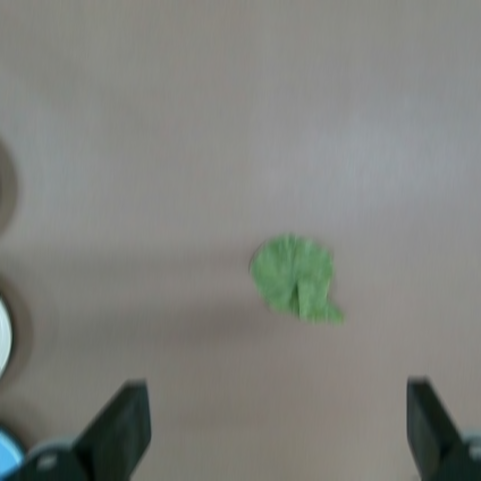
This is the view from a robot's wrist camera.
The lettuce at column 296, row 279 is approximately 10.6 centimetres in width.
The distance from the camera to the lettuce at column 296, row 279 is 60.4 centimetres.
